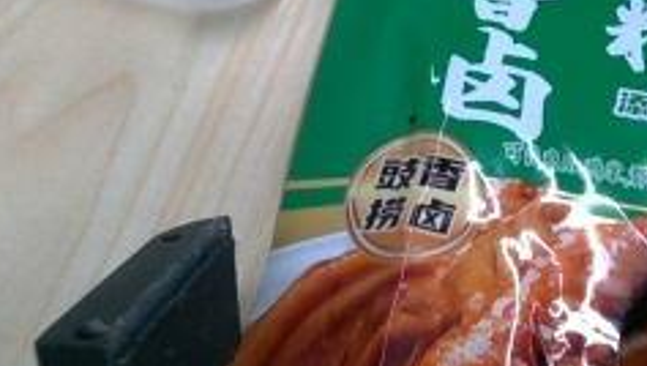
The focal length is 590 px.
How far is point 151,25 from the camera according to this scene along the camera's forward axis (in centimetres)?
14.0

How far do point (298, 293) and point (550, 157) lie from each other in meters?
0.055

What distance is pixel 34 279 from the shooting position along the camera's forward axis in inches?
4.45

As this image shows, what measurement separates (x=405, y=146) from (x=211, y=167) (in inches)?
1.52

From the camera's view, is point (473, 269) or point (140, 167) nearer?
point (473, 269)

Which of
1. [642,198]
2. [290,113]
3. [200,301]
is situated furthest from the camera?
[290,113]

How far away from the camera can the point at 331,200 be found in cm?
11.2

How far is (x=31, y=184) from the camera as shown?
122 mm

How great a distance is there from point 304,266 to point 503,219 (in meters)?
0.037

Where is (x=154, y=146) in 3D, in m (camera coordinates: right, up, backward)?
(-0.033, 0.007, -0.125)

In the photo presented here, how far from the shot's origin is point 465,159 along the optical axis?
0.364 feet

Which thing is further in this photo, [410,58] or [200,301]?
[410,58]

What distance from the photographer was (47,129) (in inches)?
5.03

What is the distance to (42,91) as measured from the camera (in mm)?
132

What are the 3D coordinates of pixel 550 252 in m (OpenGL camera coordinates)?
(0.036, -0.011, -0.090)

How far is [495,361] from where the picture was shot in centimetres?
7.9

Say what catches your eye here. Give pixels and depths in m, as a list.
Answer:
- pouch (604,91): 0.118 m

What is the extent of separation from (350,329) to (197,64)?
74 mm
